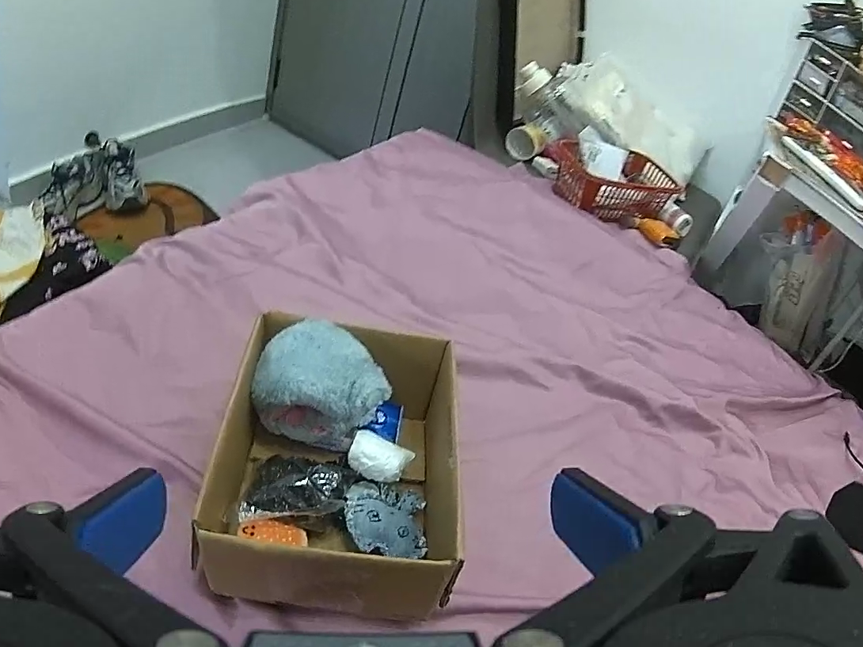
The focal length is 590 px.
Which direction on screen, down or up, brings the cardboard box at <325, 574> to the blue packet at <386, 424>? Up
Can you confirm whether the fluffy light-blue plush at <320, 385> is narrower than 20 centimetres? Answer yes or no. Yes
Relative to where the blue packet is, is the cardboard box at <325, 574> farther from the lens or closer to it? Closer
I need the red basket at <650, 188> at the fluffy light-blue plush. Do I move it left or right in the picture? Left
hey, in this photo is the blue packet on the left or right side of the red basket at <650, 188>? Left
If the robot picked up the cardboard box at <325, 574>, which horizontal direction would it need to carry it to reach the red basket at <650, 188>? Right
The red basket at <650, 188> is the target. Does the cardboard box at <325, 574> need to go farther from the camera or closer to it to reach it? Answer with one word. Farther
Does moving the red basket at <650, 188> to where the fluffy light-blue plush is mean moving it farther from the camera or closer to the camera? Closer
